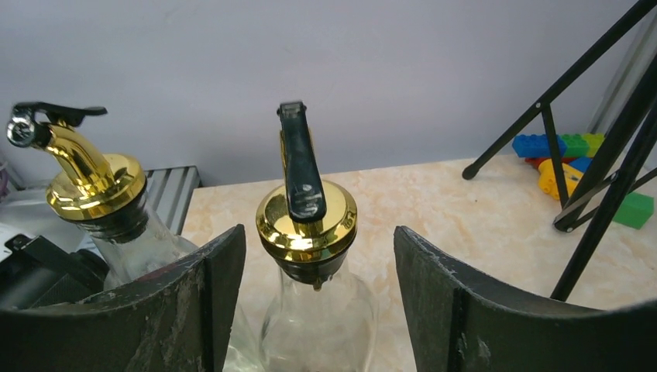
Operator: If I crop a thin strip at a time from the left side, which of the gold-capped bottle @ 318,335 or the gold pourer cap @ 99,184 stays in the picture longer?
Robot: the gold-capped bottle
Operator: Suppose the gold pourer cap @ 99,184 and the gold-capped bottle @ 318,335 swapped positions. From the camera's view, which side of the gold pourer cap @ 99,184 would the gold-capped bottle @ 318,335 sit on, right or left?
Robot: left
